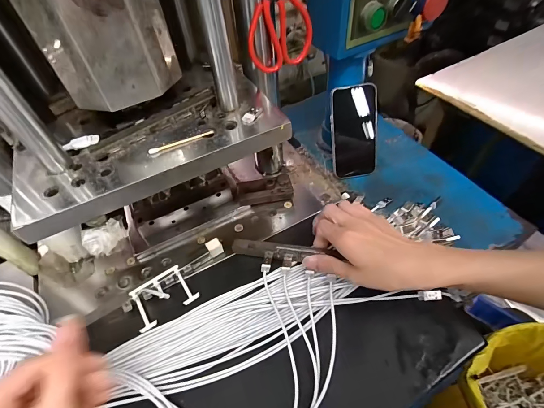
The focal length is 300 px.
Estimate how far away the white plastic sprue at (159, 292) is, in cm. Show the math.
Edge pixels: (139, 330), (198, 292)
Real span ≈ 9.3 cm
Span in the image = √((198 − 139)² + (330 − 292)²) = 70 px
Distance from the camera = focal length × real span / span in the image = 300 × 9.3 / 70 = 39.9 cm
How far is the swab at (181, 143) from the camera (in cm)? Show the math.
Edge pixels: (148, 153), (214, 132)
Real span ≈ 7.3 cm
Span in the image = √((214 − 148)² + (153 − 132)²) = 69 px
Distance from the camera = focal length × real span / span in the image = 300 × 7.3 / 69 = 31.7 cm
